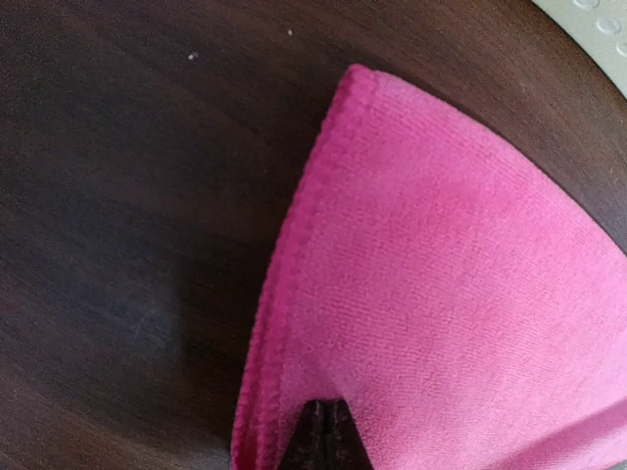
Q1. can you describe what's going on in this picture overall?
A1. a bright pink cloth with a stitched edge is lying on a dark brown, wood-like surface. the dark tip of a gripper pokes in at the bottom, over the cloth. a pale object with round bumps or holes is partly visible in the top right corner.

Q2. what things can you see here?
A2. there's a pink cloth, a dark wood-like surface, a black gripper tip and part of a pale object with round marks on it.

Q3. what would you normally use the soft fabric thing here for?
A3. a cloth like that is normally used for wiping or drying things.

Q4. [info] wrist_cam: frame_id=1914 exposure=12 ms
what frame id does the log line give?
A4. the frame id is 1914.

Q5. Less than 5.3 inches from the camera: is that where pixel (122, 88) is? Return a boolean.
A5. true

